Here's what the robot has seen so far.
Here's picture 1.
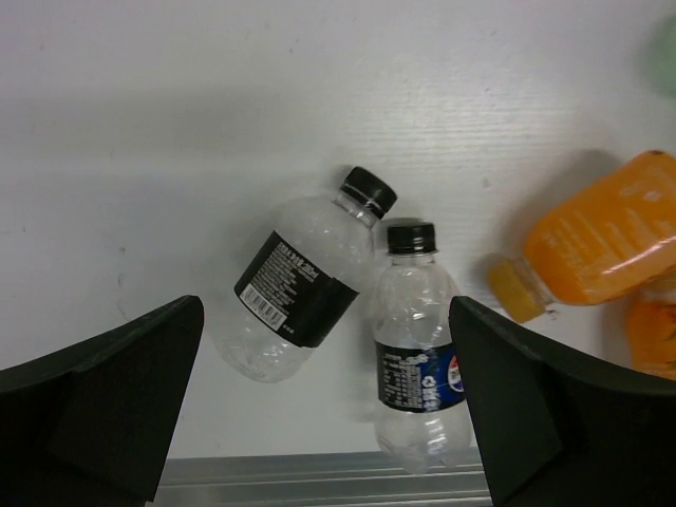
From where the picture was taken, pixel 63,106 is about two hundred thirty-nine millimetres away.
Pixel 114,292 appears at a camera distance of two hundred seventy-four millimetres.
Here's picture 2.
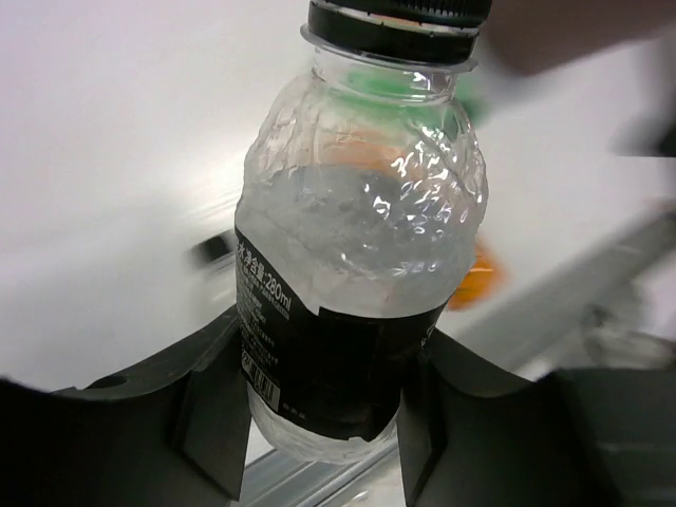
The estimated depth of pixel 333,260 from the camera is eighty millimetres.
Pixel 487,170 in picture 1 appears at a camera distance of two hundred sixty millimetres.
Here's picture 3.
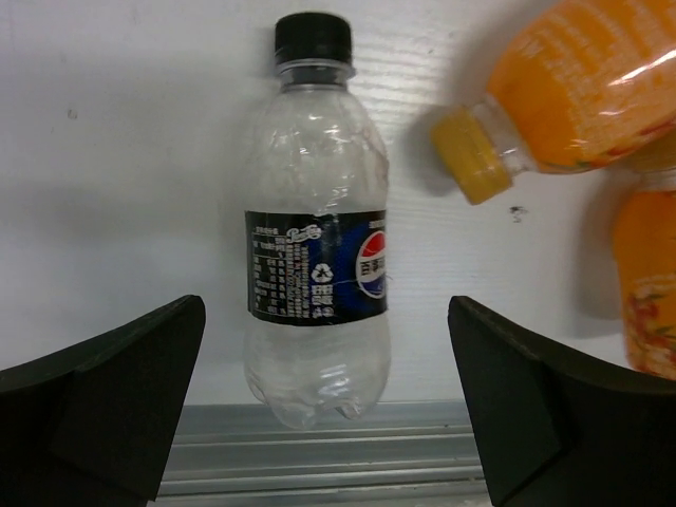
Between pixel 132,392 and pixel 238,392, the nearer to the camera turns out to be pixel 132,392.
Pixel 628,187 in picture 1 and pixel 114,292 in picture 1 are three hundred fourteen millimetres apart.
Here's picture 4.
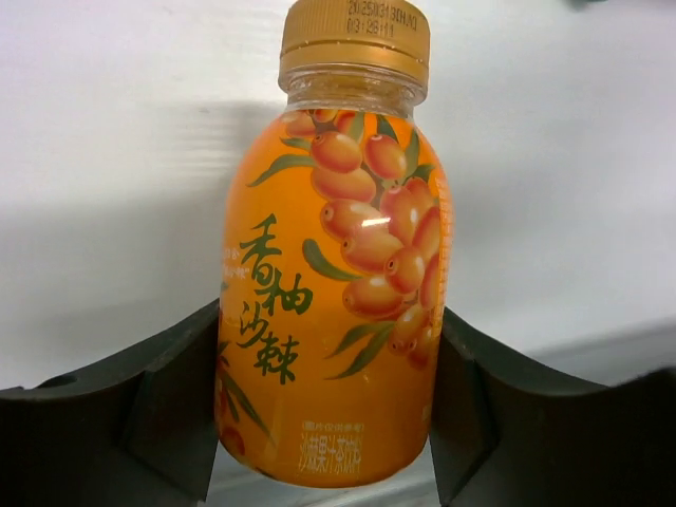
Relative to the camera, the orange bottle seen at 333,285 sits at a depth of ninety-three millimetres.
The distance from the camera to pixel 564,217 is two hundred thirty-seven millimetres.
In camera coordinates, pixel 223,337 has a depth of one hundred six millimetres.
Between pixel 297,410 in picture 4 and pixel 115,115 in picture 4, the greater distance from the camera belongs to pixel 115,115 in picture 4.
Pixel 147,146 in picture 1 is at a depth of two hundred forty-eight millimetres.
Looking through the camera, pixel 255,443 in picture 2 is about three hundred forty-eight millimetres away.
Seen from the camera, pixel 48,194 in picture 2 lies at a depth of two hundred eighty-five millimetres.
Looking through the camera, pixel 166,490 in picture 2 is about seventy-three millimetres away.
